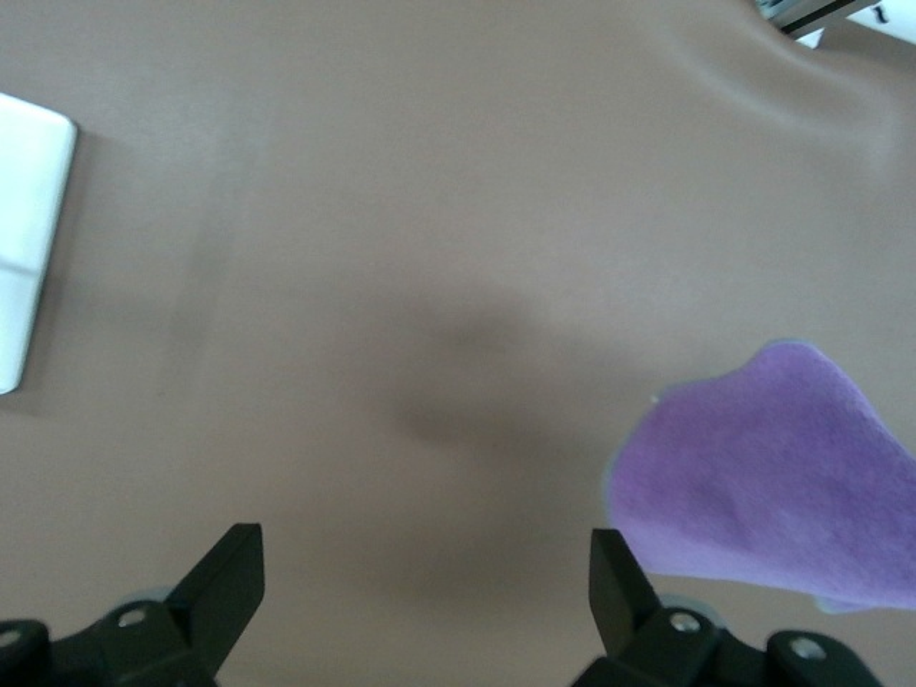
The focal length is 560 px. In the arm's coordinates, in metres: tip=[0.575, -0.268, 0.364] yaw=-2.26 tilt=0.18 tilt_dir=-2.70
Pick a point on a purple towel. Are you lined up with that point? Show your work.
Purple towel: pixel (762, 475)
Spot straight below the gripper: (387, 354)
Error right in the image: about 0.165 m
Error up in the image: about -0.017 m
Image right, in the arm's axes = (cos(yaw), sin(yaw)) = (cos(-2.26), sin(-2.26)) = (-0.636, -0.772)
Image up, in the arm's axes = (-sin(yaw), cos(yaw)) = (0.772, -0.636)
Move = error right * image right + error up * image up = 0.165 * (-0.636, -0.772) + (-0.017) * (0.772, -0.636) = (-0.118, -0.117) m
Target = tip + move = (0.575, -0.268) + (-0.118, -0.117) = (0.457, -0.385) m
Length of the move = sqrt((-0.118)^2 + (-0.117)^2) = 0.166 m
Lined up (within 0.02 m)? 0.166 >= 0.02, so no
